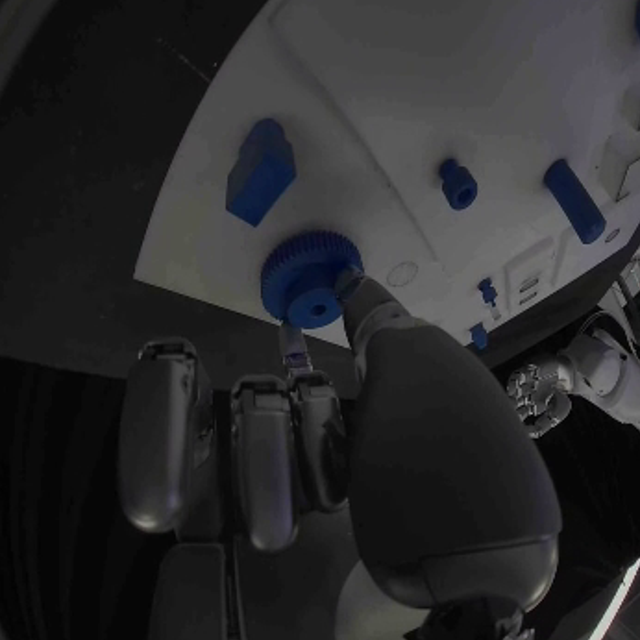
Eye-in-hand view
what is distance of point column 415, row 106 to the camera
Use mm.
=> From the lens, point column 415, row 106 is about 73 mm away.
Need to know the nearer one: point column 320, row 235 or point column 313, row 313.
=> Comparing point column 320, row 235 and point column 313, row 313, the smaller distance from the camera belongs to point column 320, row 235.
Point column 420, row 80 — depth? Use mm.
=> The distance between the camera and point column 420, row 80 comes out to 66 mm.
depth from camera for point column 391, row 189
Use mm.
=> Point column 391, row 189 lies at roughly 114 mm from the camera.
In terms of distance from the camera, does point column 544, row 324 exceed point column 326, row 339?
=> yes
